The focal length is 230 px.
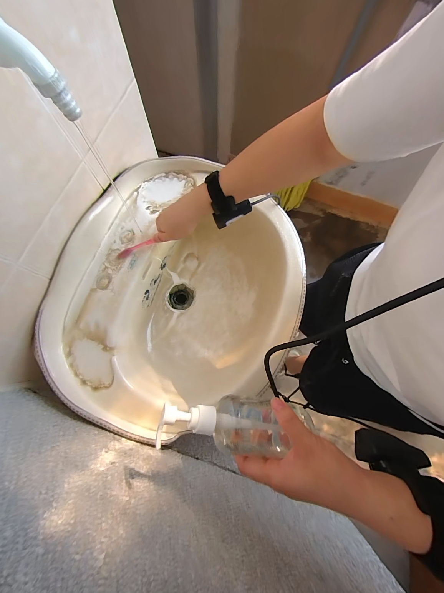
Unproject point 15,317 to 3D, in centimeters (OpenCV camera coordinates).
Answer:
(-33.1, 3.3, 36.1)

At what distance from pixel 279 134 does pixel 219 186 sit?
0.100 metres

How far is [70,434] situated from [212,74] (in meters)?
1.350

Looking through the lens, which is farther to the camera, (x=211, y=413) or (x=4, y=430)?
(x=4, y=430)

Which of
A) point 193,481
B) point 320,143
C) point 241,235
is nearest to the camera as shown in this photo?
point 320,143

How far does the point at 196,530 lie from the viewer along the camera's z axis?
23.8 centimetres

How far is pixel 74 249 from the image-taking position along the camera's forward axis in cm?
41.6

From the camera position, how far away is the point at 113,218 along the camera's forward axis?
466 mm

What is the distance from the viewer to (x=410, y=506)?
0.193m

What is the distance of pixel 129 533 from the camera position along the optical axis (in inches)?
8.15

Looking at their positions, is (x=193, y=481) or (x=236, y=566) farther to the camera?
(x=193, y=481)

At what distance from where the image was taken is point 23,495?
20.4cm

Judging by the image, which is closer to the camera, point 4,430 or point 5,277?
point 4,430

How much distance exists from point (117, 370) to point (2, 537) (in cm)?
25.2

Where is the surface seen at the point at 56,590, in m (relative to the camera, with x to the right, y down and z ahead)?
(-0.109, 0.193, 0.148)

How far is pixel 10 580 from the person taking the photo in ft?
0.473

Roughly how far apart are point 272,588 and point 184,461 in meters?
0.197

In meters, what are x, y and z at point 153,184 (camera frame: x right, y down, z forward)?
(-0.150, -0.247, 0.496)

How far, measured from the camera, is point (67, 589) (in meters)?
0.151

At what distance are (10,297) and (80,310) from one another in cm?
10.1

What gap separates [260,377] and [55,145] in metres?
0.484

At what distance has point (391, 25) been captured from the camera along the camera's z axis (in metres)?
0.689

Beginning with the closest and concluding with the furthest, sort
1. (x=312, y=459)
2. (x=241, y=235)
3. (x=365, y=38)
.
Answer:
(x=312, y=459), (x=241, y=235), (x=365, y=38)
